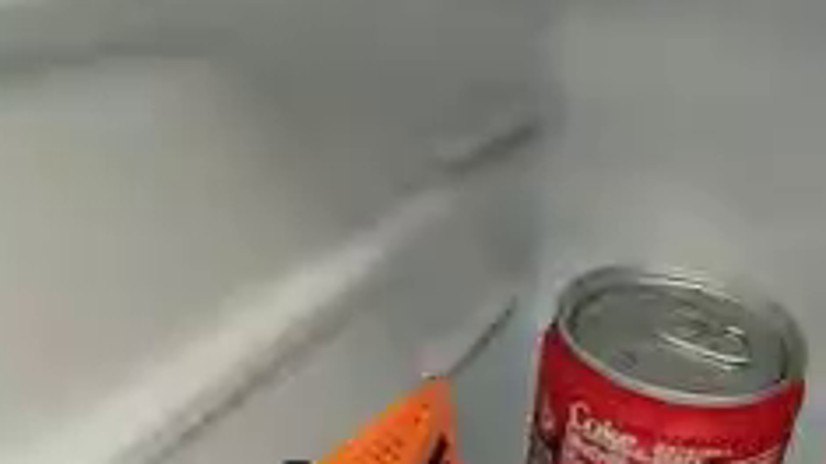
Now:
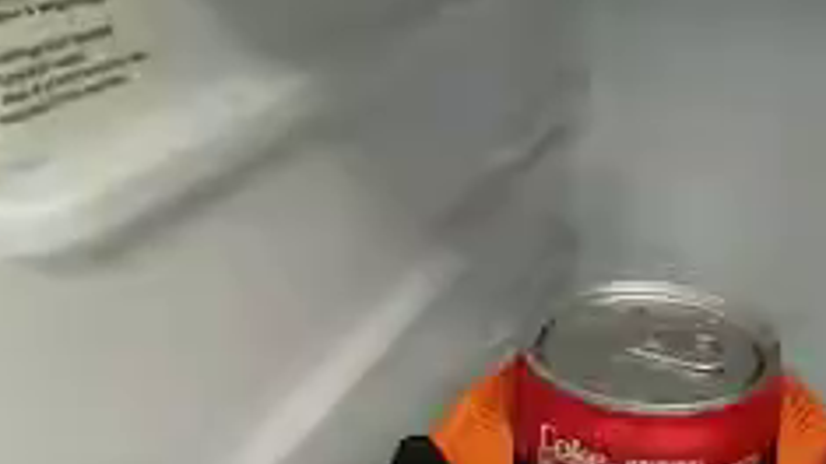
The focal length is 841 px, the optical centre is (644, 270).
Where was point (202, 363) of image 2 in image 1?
out of view
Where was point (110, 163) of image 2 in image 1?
out of view
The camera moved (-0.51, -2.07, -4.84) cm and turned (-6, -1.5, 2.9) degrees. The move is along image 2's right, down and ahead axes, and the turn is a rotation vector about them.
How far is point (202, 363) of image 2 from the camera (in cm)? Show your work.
Match in image 1: out of view, so can't triangulate
Depth: about 17.2 cm
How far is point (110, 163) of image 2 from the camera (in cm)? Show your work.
Match in image 1: out of view, so can't triangulate
Depth: about 13.8 cm
